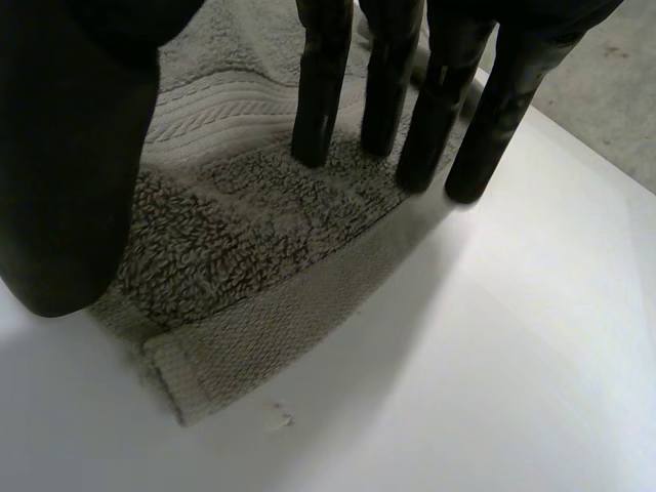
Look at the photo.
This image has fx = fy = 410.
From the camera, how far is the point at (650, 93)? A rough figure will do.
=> 0.52 m.
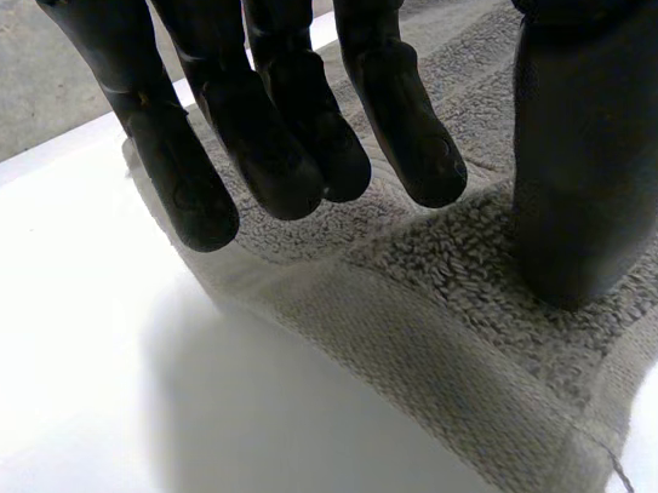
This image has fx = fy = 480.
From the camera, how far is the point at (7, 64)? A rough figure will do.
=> 0.53 m.
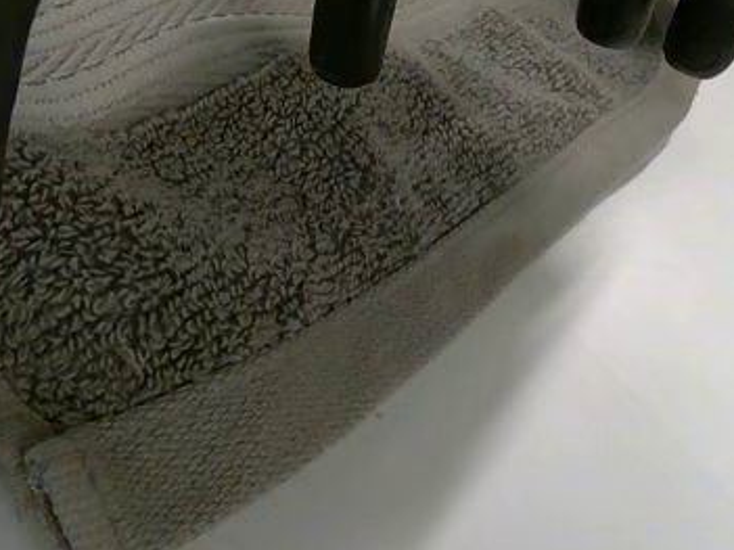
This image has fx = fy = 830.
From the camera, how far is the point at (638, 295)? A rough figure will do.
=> 0.21 m.
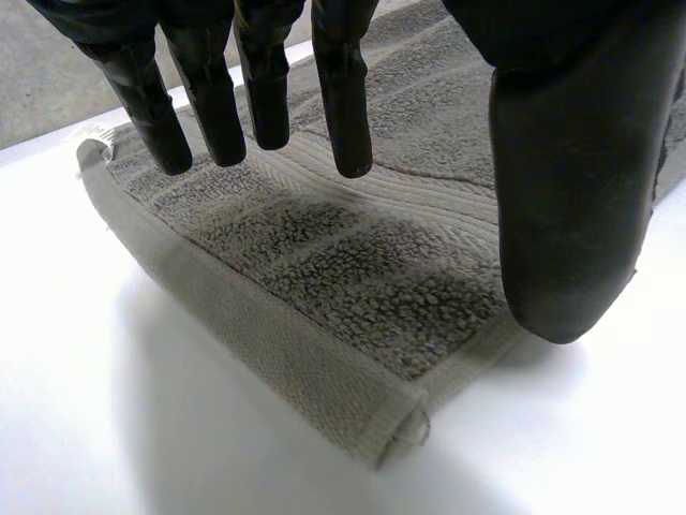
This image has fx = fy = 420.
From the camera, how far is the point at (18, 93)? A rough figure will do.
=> 0.52 m.
